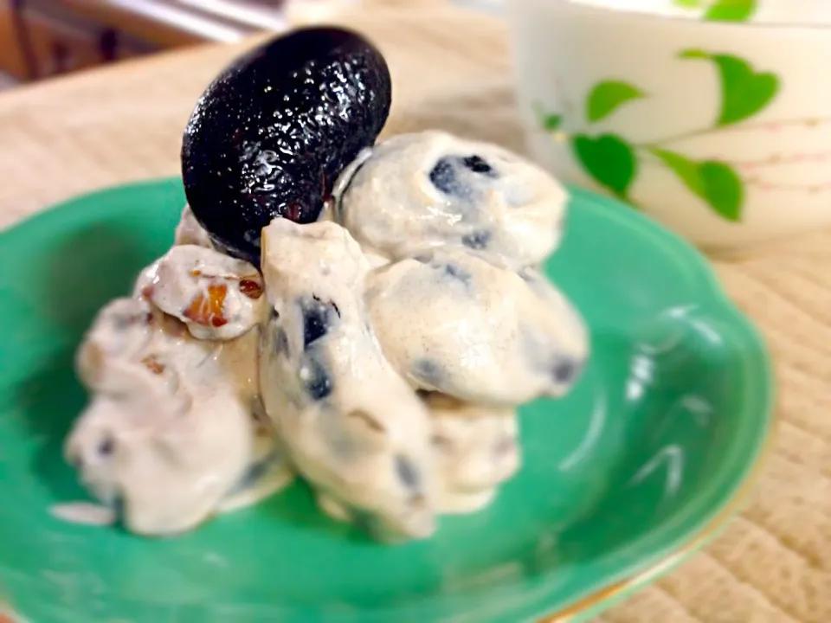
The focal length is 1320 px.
Depth-wise, which is further back, the surface at 15,317 or the food on plate seen at 327,313?
a. the surface at 15,317
b. the food on plate seen at 327,313
a

Depth-wise, which is further back, the surface at 497,531 or the surface at 630,351?
a. the surface at 497,531
b. the surface at 630,351
b

What's the 3D distance the food on plate seen at 327,313 to the surface at 556,412?
a. 5 cm
b. 8 cm
a

How much distance separates the camera from the surface at 556,412?
a. 55 cm
b. 93 cm
c. 33 cm
d. 19 cm
d

How far is it from the surface at 630,351 over to the surface at 497,531?
a. 9 cm
b. 4 cm
c. 18 cm
b

